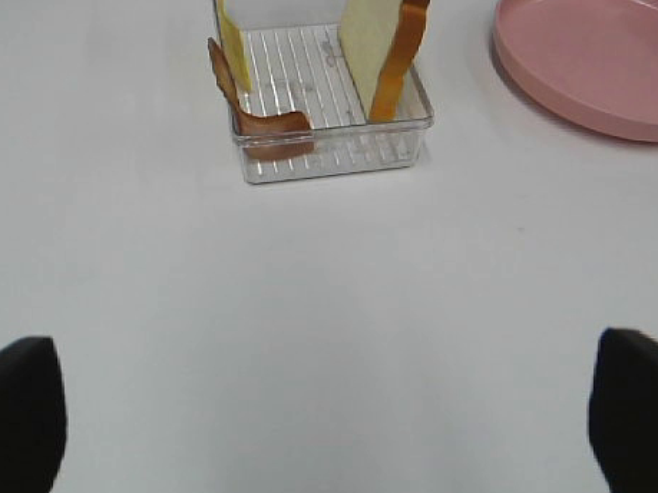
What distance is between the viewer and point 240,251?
446mm

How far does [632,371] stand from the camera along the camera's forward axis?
0.355ft

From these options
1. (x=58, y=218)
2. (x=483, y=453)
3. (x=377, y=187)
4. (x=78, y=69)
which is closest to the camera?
(x=483, y=453)

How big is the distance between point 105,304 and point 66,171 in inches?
4.50

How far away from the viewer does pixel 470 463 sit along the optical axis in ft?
1.223

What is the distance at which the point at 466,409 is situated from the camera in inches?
15.36

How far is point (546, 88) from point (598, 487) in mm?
284

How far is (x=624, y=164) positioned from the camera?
1.673 feet

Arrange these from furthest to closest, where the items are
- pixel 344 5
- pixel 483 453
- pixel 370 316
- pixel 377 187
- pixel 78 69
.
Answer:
pixel 344 5
pixel 78 69
pixel 377 187
pixel 370 316
pixel 483 453

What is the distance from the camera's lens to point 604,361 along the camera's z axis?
0.389 feet

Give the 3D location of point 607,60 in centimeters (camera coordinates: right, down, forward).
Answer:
(22.7, -15.2, 57.3)

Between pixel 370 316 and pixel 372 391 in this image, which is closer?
pixel 372 391

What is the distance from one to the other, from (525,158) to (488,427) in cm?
21.0

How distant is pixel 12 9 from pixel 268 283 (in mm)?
349

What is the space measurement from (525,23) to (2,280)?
0.452m

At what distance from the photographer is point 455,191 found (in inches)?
19.15

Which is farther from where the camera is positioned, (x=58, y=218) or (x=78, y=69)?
(x=78, y=69)

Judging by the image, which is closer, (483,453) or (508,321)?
(483,453)

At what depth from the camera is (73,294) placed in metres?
0.420

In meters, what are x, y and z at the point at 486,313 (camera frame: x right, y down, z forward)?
(0.094, 0.040, 0.428)

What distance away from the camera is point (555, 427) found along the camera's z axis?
38.7 cm

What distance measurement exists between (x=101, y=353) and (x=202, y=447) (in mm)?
81

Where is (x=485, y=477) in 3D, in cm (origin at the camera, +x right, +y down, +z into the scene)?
(7.9, 11.6, 36.9)
